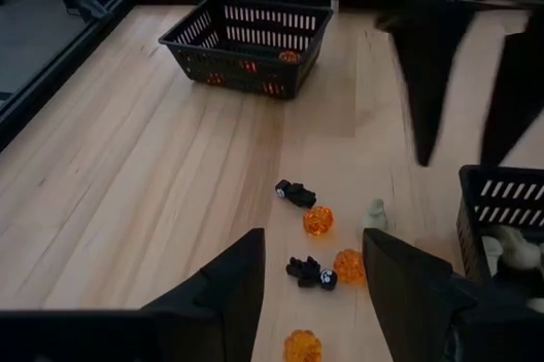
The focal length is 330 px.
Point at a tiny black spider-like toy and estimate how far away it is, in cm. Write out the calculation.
Position in the image: (291, 190)
Endpoints: (277, 184), (314, 202)
Apparent span = √((314 - 277)² + (202 - 184)²) = 41 px
Real span ≈ 3.4 cm
Depth = focal length · real span / apparent span = 330 · 3.4 / 41 = 27.4 cm
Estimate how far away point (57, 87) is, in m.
0.38
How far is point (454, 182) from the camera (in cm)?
27.5
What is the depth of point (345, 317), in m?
0.21
